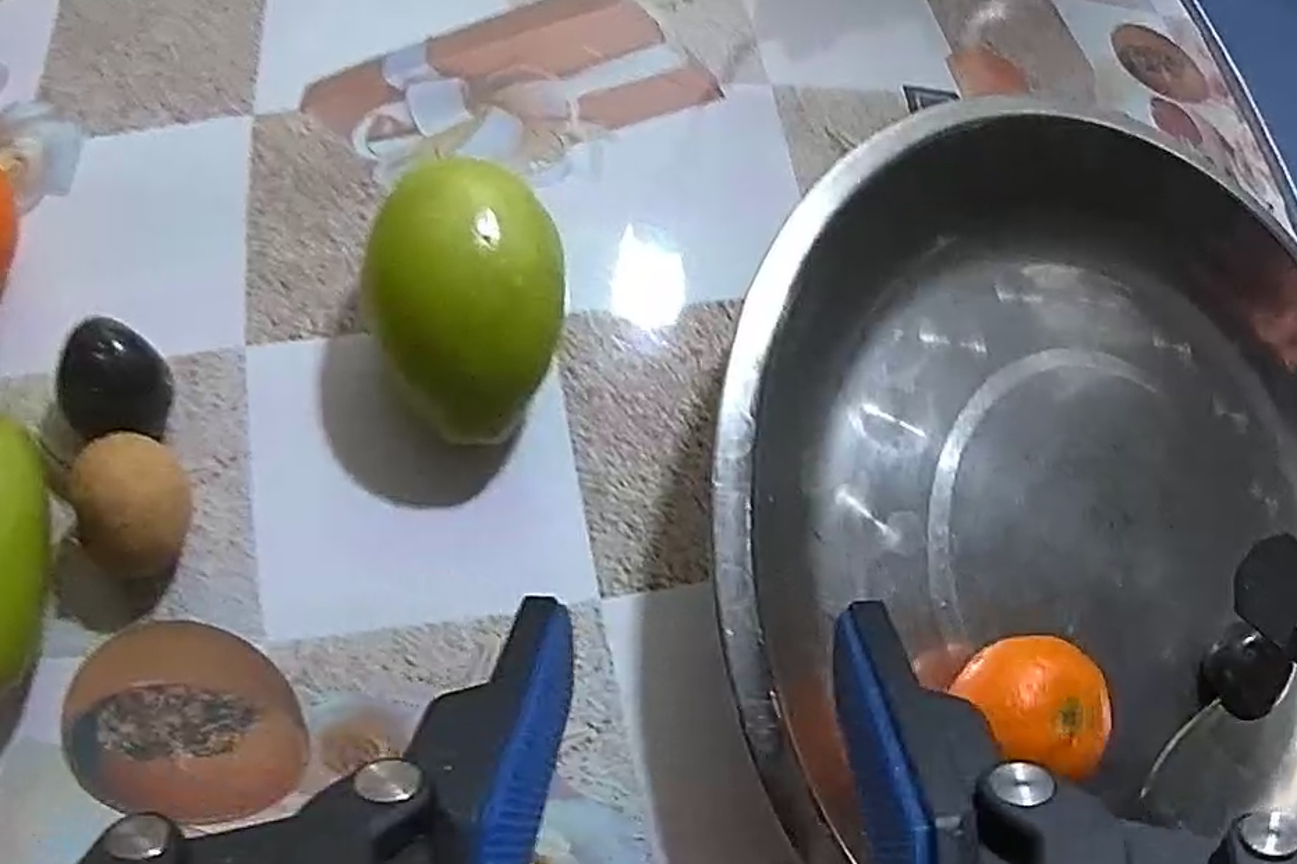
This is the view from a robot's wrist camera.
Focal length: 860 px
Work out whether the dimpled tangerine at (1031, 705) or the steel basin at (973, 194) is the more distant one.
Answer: the steel basin
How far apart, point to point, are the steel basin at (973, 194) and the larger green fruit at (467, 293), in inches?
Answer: 5.1 inches
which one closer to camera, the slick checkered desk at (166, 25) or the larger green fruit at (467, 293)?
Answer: the larger green fruit
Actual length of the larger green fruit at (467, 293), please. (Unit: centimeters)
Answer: 5.4 centimeters
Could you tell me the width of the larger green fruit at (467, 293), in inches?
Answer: 1.5 inches
